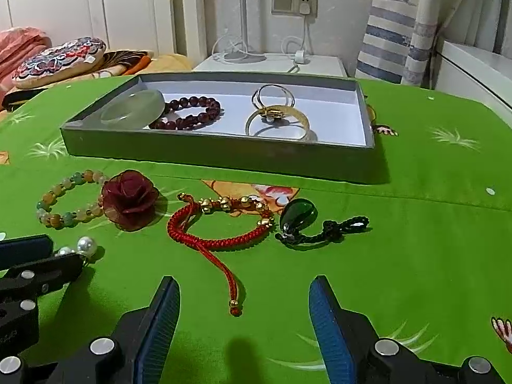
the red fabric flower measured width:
4 centimeters
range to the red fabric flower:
21 centimeters
